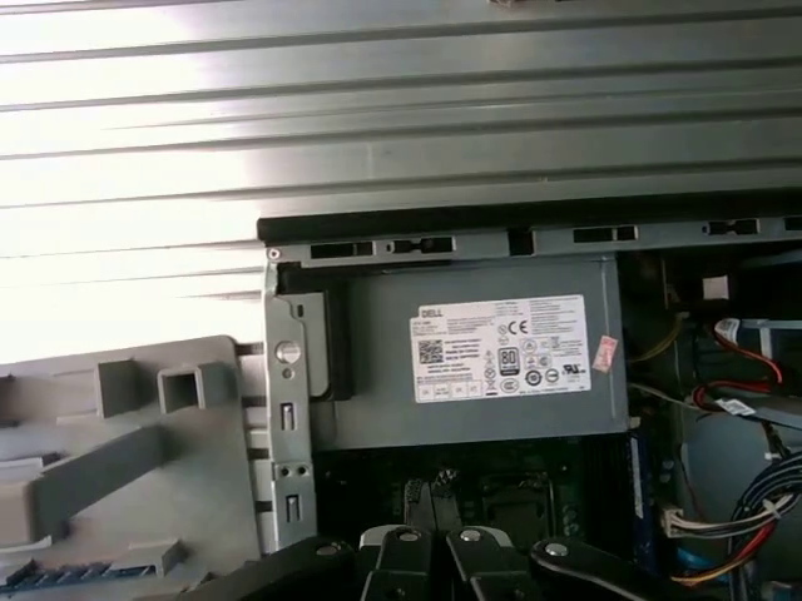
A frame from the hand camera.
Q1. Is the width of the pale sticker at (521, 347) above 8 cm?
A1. Nope.

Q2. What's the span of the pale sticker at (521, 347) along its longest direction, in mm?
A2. Approx. 77 mm.

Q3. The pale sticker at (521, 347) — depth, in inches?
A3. Approx. 9 in.

